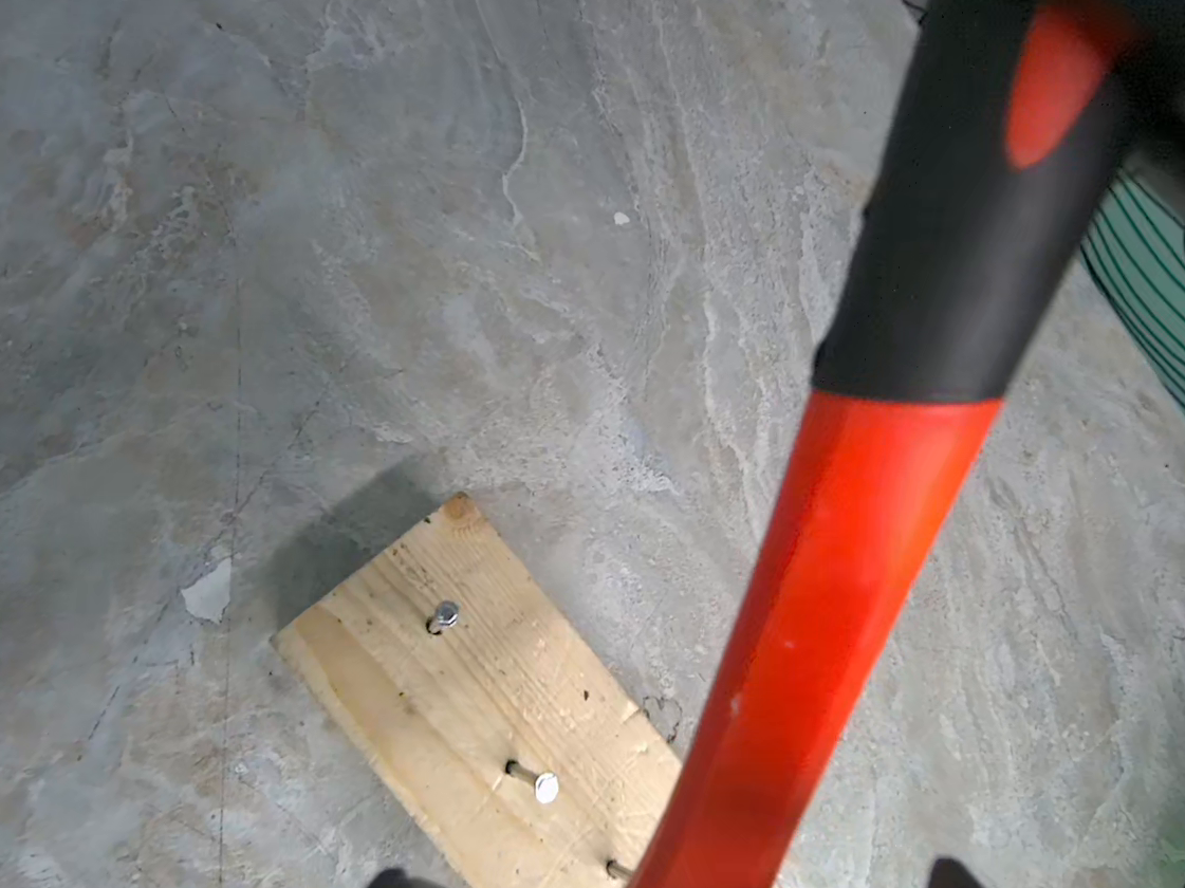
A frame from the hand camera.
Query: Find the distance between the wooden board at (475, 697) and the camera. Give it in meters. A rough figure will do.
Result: ~0.24 m
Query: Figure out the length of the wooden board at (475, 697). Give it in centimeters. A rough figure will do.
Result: ~13 cm
